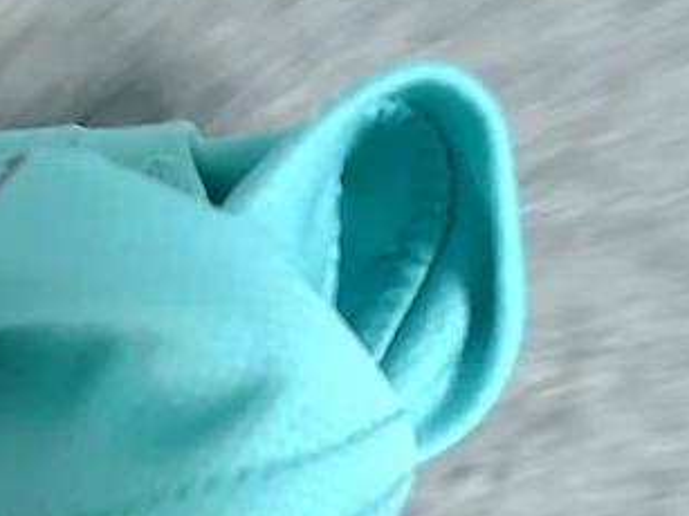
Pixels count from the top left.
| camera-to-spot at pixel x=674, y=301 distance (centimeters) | 17.1 |
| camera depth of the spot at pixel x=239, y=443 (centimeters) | 9.4 |
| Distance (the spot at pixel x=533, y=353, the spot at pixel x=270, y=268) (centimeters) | 8.2 |
